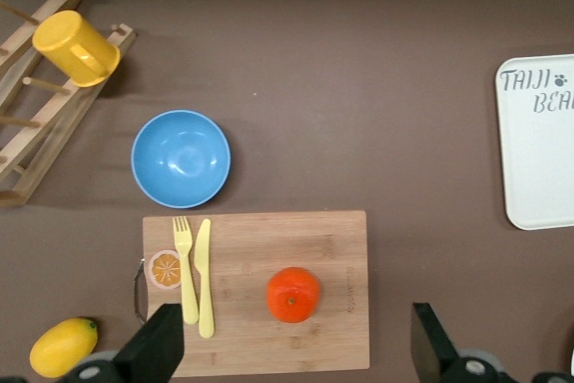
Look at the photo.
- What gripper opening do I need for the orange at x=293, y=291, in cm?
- 7.2cm
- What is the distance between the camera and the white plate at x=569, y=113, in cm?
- 60.5cm
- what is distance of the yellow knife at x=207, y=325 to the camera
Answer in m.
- 0.561m
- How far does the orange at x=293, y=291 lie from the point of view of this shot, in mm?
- 517mm
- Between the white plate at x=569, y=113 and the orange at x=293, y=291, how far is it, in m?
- 0.503m
